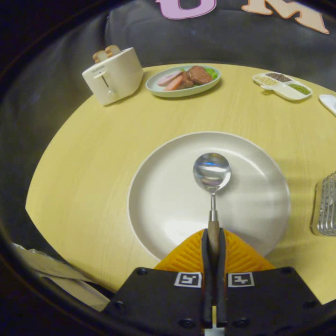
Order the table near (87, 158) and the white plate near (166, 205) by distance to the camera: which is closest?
white plate
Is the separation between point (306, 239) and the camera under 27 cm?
yes
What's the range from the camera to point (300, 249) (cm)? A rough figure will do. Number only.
12
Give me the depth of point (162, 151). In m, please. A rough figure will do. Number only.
0.23
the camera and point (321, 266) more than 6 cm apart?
yes
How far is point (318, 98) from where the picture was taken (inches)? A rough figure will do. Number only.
9
